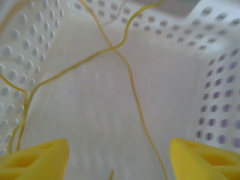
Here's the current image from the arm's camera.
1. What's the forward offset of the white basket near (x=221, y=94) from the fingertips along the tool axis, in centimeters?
7 cm
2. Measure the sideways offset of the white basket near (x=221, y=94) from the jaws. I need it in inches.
Right 4 in
